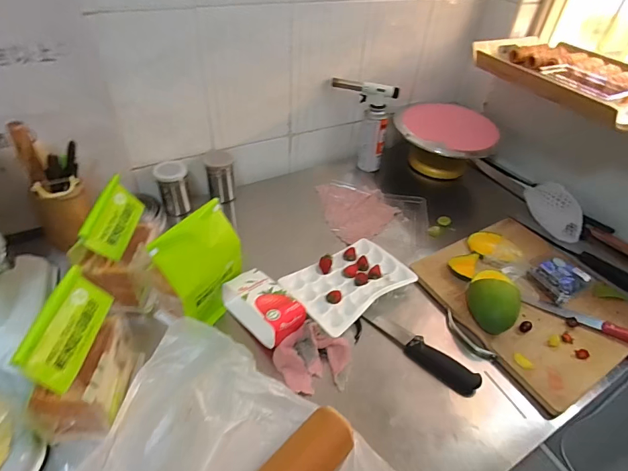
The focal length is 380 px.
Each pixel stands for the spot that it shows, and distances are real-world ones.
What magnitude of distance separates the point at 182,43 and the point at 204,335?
21.39 inches

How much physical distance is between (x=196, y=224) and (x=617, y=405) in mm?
1214

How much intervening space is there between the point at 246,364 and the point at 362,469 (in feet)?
0.713

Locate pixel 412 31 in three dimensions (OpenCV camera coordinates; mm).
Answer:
(253, -522, 967)

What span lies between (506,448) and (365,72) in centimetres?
85.5

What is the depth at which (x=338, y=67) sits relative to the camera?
0.928 metres

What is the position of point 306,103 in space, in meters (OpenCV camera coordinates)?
(-0.017, -0.328, 0.949)

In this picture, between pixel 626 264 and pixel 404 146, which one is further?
pixel 404 146

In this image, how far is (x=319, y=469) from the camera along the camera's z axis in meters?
0.485

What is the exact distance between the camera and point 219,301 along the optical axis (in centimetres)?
68.6

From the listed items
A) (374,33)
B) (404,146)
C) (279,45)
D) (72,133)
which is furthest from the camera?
(404,146)

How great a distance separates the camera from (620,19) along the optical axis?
102.8cm

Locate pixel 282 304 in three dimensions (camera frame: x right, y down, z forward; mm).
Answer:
(-52, 113, 628)

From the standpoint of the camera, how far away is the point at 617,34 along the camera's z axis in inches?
40.94

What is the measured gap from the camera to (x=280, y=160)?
3.308 ft

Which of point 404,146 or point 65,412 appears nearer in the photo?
point 65,412

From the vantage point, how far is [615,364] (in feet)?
2.100

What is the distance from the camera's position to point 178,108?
0.803 meters

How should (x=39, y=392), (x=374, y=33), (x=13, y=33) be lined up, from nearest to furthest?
(x=39, y=392) → (x=13, y=33) → (x=374, y=33)

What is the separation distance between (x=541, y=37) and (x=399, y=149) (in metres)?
0.473

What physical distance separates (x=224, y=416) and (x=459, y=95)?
110.2cm

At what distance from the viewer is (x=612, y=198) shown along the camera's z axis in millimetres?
1012
